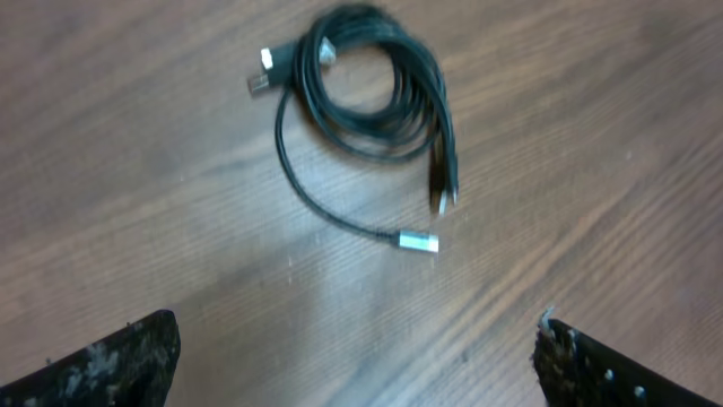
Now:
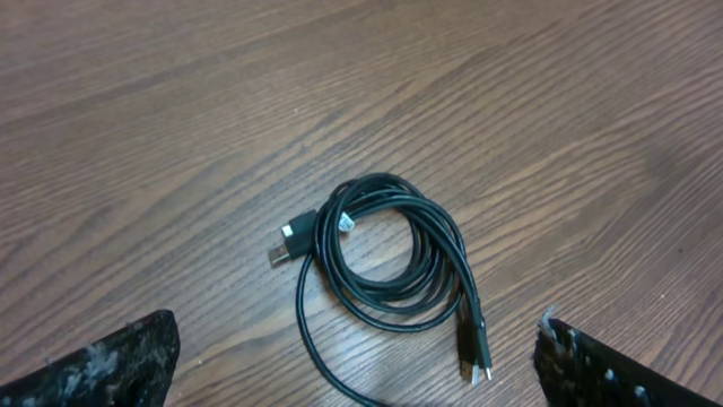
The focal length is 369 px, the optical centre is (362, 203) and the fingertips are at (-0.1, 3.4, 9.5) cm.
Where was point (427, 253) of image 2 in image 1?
[408, 94]
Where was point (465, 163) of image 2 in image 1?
[455, 11]
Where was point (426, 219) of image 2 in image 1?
[410, 60]
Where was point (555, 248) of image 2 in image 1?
[535, 103]
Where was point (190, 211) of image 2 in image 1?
[167, 36]
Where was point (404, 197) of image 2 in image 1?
[390, 34]
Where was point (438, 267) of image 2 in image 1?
[418, 107]
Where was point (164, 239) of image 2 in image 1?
[140, 62]
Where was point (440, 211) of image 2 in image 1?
[424, 54]
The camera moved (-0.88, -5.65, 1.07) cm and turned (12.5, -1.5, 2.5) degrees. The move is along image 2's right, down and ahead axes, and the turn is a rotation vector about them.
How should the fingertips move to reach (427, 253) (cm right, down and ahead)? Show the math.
Same point in image 1: (408, 94)
Lens distortion: small
Without the rotation = (408, 94) rotated by (-12.5, 1.5, -2.5) degrees = (413, 175)
Shift in y = 175 - 253 = -78 px
Pixels from centre = 175 - 203 = -28 px
Depth = (focal length * move down - pixels from centre * move ahead) / shift = (369 * (-5.65) - (-28) * 1.07) / (-78) = (-2084.85 - (-29.96)) / (-78) = -2054.89 / (-78) = 26.3 cm
Right of the camera = (x - centre x) * depth / focal length = (427 - 362) * 26.3 / 369 = 4.6 cm
Down from the camera = (y - centre y) * depth / focal length = (253 - 203) * 26.3 / 369 = 3.6 cm
From the fingertips = (right, down, depth) - fingertips = (4.6, 3.6, 26.3) - (-0.1, 3.4, 9.5) = (4.7, 0.2, 16.8) cm
Would closing now pinch that exact spot? no
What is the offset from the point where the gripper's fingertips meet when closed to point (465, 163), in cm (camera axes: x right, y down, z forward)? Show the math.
Same point in image 1: (455, 11)
Lens distortion: small
Without the rotation = (455, 11) rotated by (-12.5, 1.5, -2.5) degrees = (451, 100)
Shift in y = 100 - 163 = -63 px
Pixels from centre = 100 - 203 = -103 px
Depth = (focal length * move down - pixels from centre * move ahead) / shift = (369 * (-5.65) - (-103) * 1.07) / (-63) = (-2084.85 - (-110.21)) / (-63) = -1974.64 / (-63) = 31.3 cm
Right of the camera = (x - centre x) * depth / focal length = (465 - 362) * 31.3 / 369 = 8.7 cm
Down from the camera = (y - centre y) * depth / focal length = (163 - 203) * 31.3 / 369 = -3.4 cm
From the fingertips = (right, down, depth) - fingertips = (8.7, -3.4, 31.3) - (-0.1, 3.4, 9.5) = (8.8, -6.8, 21.8) cm
Would closing now pinch that exact spot? no
